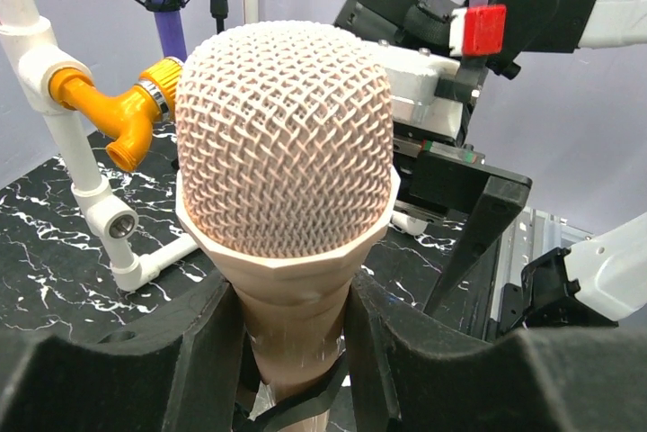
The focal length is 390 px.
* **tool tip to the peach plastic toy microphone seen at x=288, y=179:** 0.083 m.
